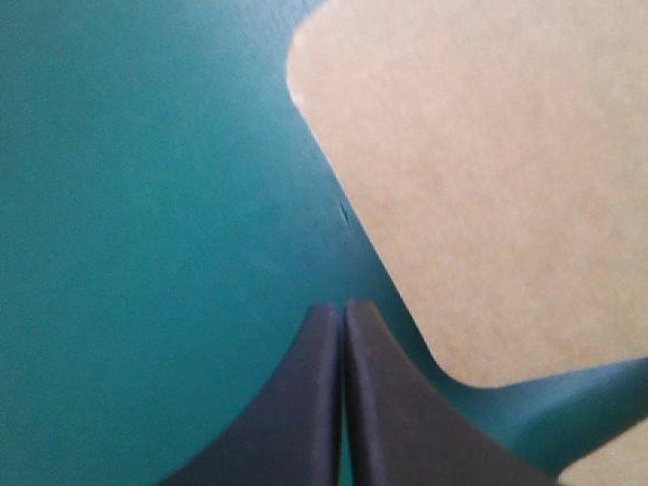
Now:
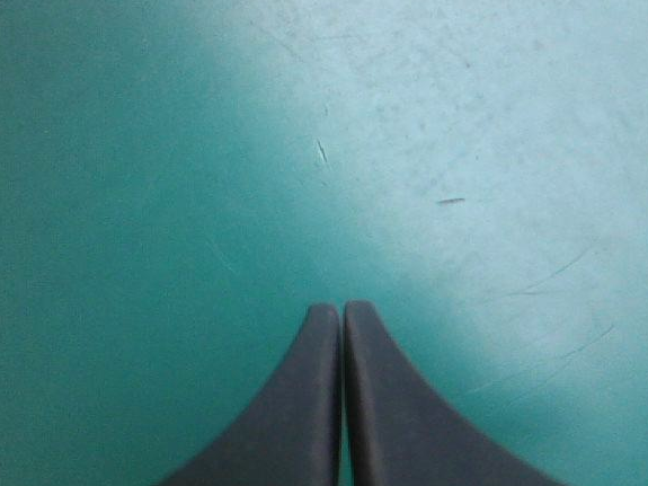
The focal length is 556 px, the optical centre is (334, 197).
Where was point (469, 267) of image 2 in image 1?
[479, 324]
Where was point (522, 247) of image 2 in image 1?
[528, 307]
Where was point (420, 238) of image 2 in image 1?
[435, 296]
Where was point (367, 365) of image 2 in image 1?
on the gripper
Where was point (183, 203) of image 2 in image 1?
[215, 258]
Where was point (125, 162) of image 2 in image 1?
[160, 219]
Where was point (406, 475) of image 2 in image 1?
on the gripper
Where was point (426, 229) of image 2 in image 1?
[440, 288]
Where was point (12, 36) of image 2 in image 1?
[50, 95]
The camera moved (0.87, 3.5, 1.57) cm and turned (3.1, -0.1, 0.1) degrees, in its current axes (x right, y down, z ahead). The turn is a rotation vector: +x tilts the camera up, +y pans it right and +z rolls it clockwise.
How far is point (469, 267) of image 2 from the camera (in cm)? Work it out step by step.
In image 1: (479, 324)
Lens distortion: small
Corrected for the turn = (479, 324) rotated by (-3.1, 0.1, -0.1) degrees = (482, 356)
Disparity in y = 356 - 267 = 89 px
Pixels from centre = 356 - 197 = 159 px
Depth = (focal length * move down - pixels from centre * move ahead) / disparity = (556 * 3.5 - 159 * 1.57) / 89 = (1946 - 249.63) / 89 = 1696.37 / 89 = 19.1 cm
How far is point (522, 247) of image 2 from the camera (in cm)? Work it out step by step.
In image 1: (528, 307)
Lens distortion: small
Corrected for the turn = (528, 307) rotated by (-3.1, 0.1, -0.1) degrees = (532, 338)
Disparity in y = 338 - 247 = 91 px
Pixels from centre = 338 - 197 = 141 px
Depth = (focal length * move down - pixels from centre * move ahead) / disparity = (556 * 3.5 - 141 * 1.57) / 91 = (1946 - 221.37) / 91 = 1724.63 / 91 = 19.0 cm
